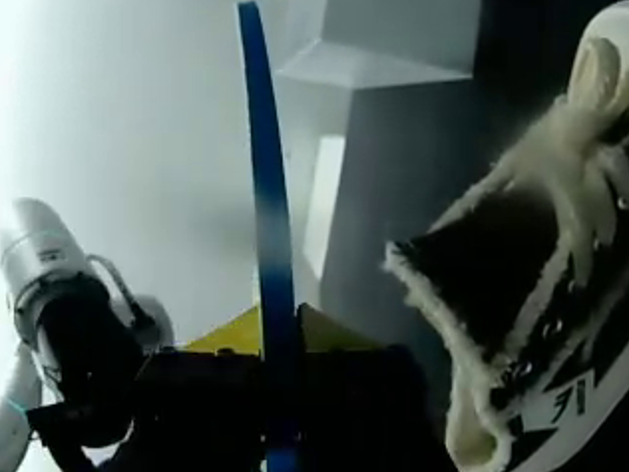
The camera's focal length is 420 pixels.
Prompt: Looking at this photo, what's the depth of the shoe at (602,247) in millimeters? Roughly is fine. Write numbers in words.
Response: one hundred twenty-four millimetres

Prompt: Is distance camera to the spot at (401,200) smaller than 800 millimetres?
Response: yes

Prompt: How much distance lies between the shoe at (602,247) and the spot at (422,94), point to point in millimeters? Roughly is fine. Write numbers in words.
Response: three hundred forty-four millimetres

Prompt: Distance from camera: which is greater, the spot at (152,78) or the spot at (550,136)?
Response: the spot at (152,78)

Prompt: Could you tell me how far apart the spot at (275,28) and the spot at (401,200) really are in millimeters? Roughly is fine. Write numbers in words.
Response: one thousand two hundred nine millimetres

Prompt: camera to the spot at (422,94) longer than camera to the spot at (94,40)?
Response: no

